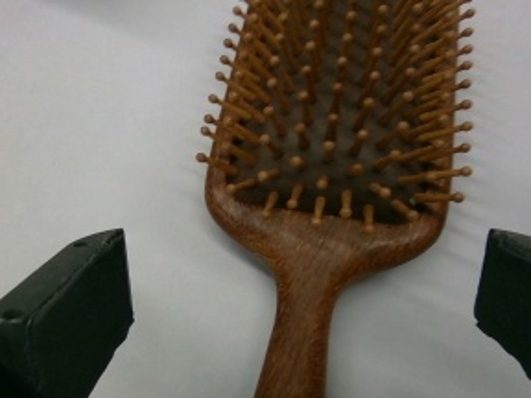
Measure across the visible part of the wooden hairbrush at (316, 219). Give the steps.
Actual size ~ 7.6 cm
Edges: (215, 218), (444, 222)
Size in pixels = sqrt((444 - 215)**2 + (222 - 218)**2) = 229 px
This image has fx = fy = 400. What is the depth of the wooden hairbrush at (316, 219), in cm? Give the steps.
Depth = focal length * actual size / size in pixels = 400 * 7.6 / 229 = 13.3 cm
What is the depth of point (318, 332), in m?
0.123
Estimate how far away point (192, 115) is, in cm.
16.8
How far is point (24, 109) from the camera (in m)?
0.176
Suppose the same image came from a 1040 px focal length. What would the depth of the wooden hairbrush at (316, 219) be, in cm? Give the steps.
Depth = focal length * actual size / size in pixels = 1040 * 7.6 / 229 = 34.5 cm
